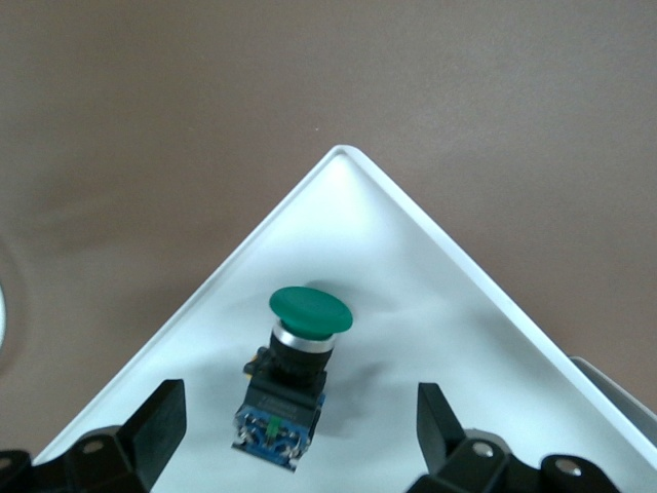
**If I'm looking through this camera, how far away is the drawer tray at column 431, row 298? Use meters.**
Around 0.220 m.

**In the actual world, the point at column 364, row 348 is how far from the point at column 490, row 359? Use meters.**
Best guess: 0.072 m.

**Where along the depth axis is the point at column 401, row 289, counting from the camera? Use meters.**
The point at column 401, row 289 sits about 0.215 m away.

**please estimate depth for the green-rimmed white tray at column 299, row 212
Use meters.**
I don't see the green-rimmed white tray anywhere in the frame.

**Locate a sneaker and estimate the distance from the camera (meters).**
I'd need a view that shows the sneaker, and this one doesn't.

